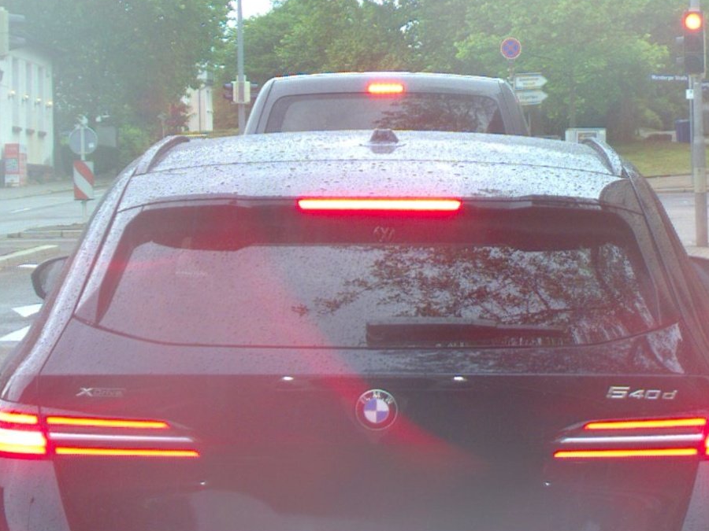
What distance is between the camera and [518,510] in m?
5.29

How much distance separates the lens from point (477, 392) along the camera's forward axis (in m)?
5.31

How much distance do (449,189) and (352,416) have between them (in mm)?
482

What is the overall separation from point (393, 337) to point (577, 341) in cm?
37

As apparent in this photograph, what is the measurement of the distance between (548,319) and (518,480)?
32cm

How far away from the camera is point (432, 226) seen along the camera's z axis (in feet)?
18.4

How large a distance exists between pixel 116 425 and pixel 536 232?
92 cm

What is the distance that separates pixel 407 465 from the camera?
5296 mm

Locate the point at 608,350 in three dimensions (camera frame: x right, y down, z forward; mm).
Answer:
(497, 165, 5270)

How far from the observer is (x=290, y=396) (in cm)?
534

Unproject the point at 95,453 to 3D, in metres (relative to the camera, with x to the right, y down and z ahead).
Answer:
(-0.51, 0.37, 5.37)

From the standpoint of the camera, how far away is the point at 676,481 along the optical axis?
5.37 meters

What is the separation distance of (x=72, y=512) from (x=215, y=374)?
1.29ft

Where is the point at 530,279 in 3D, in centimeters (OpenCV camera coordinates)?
(35, 3, 529)

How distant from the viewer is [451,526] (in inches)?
210

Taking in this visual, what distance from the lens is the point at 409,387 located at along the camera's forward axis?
5338 mm

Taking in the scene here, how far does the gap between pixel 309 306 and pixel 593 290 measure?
1.84 feet

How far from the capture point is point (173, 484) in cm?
537
